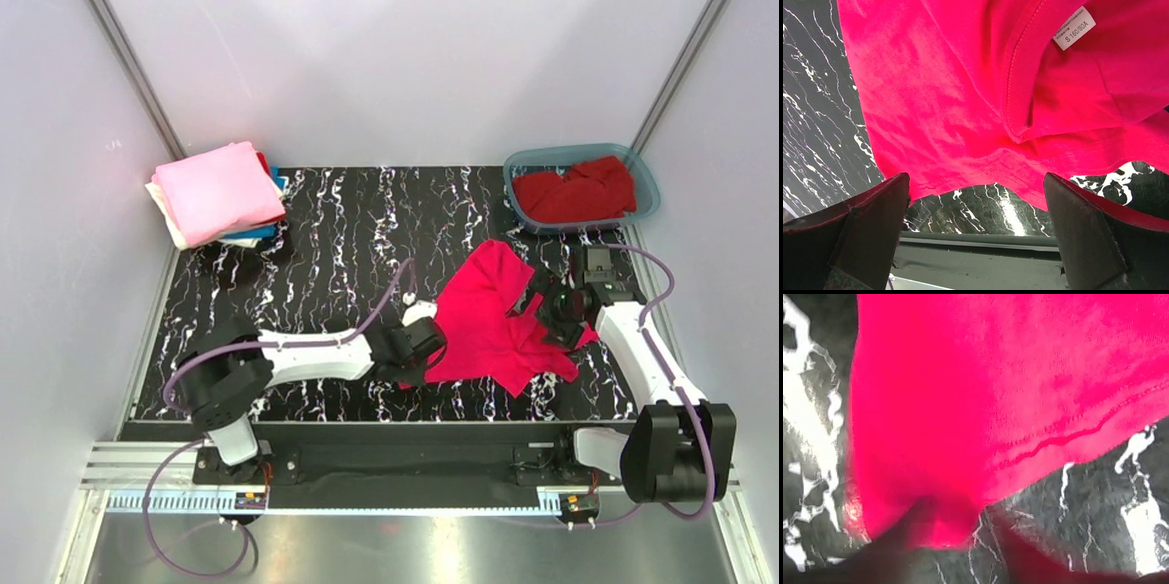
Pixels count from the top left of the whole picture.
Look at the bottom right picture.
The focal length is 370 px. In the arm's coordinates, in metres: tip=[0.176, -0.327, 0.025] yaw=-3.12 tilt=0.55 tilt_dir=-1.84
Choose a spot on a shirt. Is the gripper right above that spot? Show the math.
Shirt: pixel (1053, 355)
Spot straight below the gripper: (952, 507)
Gap right in the picture ≈ 0.039 m
Gap up in the picture ≈ 0.060 m
Picture right, in the arm's axes = (cos(yaw), sin(yaw)) = (cos(-3.12), sin(-3.12)) = (-1.000, -0.022)
Picture up, in the arm's axes = (-sin(yaw), cos(yaw)) = (0.022, -1.000)
Move = gap right × picture right + gap up × picture up = 0.039 × (-1.000, -0.022) + 0.060 × (0.022, -1.000) = (-0.038, -0.061) m
Goal = tip + move = (0.176, -0.327) + (-0.038, -0.061) = (0.138, -0.388) m
Length of the move = √((-0.038)² + (-0.061)²) = 0.072 m
Lined up (within 0.02 m)? 0.072 ≥ 0.02, so no
